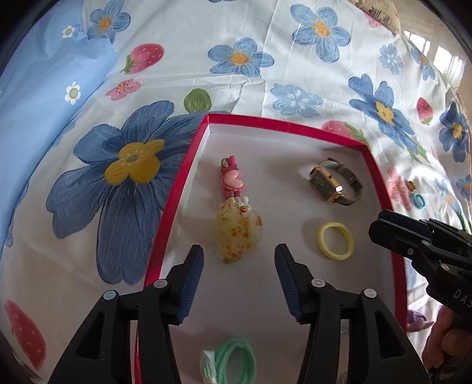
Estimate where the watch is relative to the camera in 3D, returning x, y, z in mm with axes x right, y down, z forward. [84, -20, 166]
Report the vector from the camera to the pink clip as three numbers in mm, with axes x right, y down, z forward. [-5, -15, 162]
